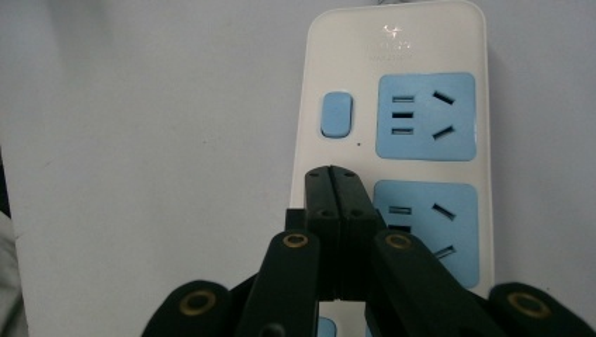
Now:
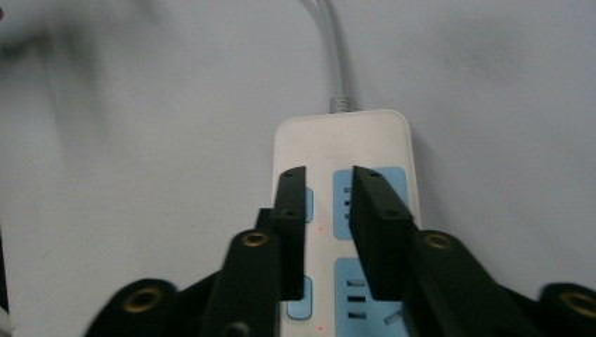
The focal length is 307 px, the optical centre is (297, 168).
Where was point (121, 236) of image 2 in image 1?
[125, 150]
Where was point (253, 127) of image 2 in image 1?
[279, 31]
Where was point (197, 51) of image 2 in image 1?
out of view
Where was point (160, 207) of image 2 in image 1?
[168, 120]
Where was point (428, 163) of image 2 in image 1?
[495, 81]
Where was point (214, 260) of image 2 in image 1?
[227, 181]
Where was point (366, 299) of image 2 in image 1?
[411, 229]
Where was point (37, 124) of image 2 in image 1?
[32, 23]
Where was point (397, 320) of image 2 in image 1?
[448, 257]
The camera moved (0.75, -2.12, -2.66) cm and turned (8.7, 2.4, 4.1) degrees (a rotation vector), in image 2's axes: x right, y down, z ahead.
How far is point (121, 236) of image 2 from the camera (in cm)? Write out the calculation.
Match in image 1: (125, 150)
Lens distortion: small
With the camera's turn undone = (125, 150) rotated by (-8.7, -2.4, -4.1) degrees = (107, 210)
Parallax in y = 210 - 236 = -26 px
Pixels from centre = 210 - 168 = 42 px
Depth = (focal length * move down - pixels from centre * move ahead) / parallax = (307 * (-2.12) - 42 * (-2.66)) / (-26) = (-650.84 - (-111.72)) / (-26) = -539.12 / (-26) = 20.7 cm
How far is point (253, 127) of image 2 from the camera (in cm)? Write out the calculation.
Match in image 1: (279, 31)
Lens distortion: small
With the camera's turn undone = (279, 31) rotated by (-8.7, -2.4, -4.1) degrees = (260, 85)
Parallax in y = 85 - 127 = -42 px
Pixels from centre = 85 - 168 = -83 px
Depth = (focal length * move down - pixels from centre * move ahead) / parallax = (307 * (-2.12) - (-83) * (-2.66)) / (-42) = (-650.84 - 220.78) / (-42) = -871.62 / (-42) = 20.8 cm
